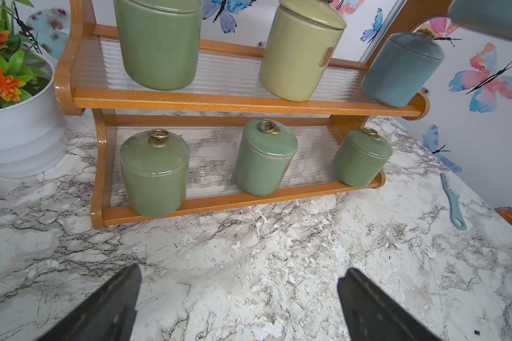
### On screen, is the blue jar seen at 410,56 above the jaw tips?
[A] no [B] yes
B

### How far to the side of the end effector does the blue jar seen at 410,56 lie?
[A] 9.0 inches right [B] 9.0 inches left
A

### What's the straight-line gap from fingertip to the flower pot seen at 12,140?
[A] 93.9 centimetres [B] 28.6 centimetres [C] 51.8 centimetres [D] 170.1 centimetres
B

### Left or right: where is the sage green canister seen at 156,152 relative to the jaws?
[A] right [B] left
B

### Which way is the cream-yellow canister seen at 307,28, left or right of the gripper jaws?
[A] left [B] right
B

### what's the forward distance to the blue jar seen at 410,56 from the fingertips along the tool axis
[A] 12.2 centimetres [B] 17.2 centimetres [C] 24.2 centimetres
C

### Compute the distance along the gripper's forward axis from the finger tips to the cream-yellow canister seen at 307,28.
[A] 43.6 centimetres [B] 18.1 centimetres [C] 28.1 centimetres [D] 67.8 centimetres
B

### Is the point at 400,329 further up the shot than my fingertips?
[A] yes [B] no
B

